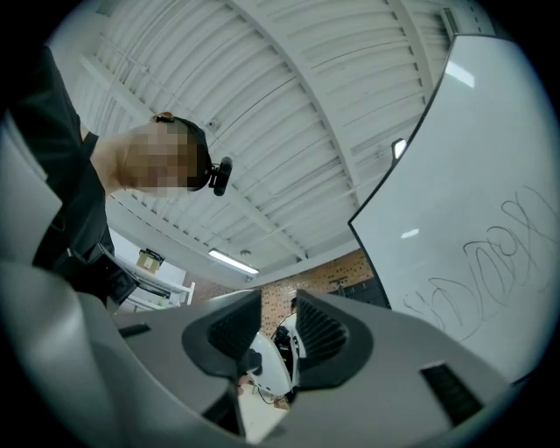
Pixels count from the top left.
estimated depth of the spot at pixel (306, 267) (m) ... 3.0
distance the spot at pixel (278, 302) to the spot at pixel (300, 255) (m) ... 1.2
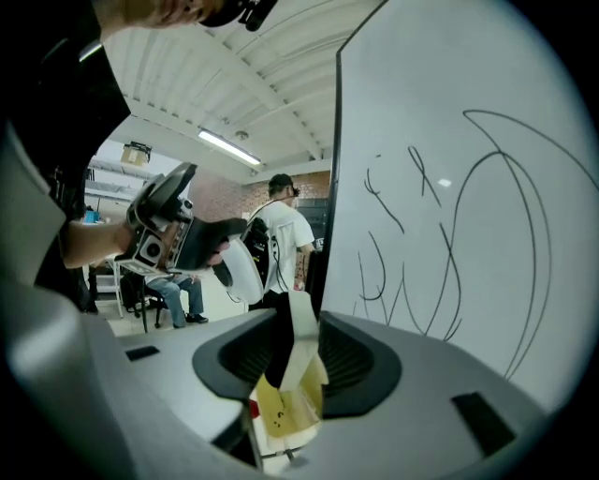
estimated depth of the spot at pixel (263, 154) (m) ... 2.9
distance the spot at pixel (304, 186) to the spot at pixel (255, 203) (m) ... 1.5
